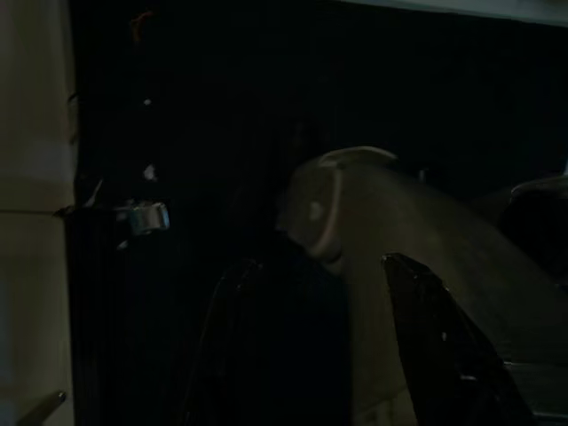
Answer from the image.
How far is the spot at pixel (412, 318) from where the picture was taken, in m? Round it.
0.09 metres
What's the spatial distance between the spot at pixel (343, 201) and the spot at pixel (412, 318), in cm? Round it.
17 centimetres
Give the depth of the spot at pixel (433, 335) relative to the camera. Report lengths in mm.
79 millimetres
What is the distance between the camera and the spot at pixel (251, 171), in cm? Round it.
66 centimetres
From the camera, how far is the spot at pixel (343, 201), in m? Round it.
0.26 metres
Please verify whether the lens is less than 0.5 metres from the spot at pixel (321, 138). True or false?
false
